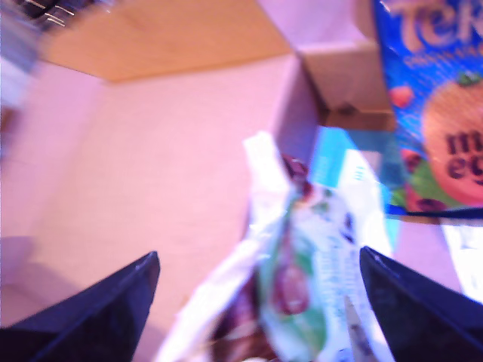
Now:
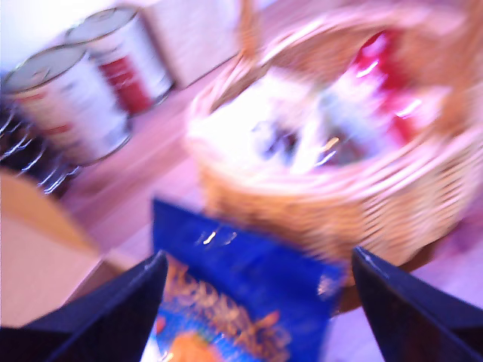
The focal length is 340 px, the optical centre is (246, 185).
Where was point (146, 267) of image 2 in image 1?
on the gripper
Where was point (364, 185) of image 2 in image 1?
out of view
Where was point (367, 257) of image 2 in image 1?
on the gripper
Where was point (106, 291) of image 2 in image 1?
on the gripper
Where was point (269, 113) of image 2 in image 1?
out of view
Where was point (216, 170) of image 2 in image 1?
out of view
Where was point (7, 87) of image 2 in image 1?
out of view
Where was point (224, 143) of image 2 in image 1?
out of view
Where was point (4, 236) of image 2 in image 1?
[138, 95]
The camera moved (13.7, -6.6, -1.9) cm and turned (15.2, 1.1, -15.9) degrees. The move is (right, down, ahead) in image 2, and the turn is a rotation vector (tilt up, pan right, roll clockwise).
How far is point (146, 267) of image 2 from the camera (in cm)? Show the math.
Match in image 1: it moves with the camera, so can't triangulate
Depth ≈ 11.5 cm
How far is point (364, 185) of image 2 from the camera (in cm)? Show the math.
Match in image 1: out of view, so can't triangulate
Depth ≈ 16.2 cm
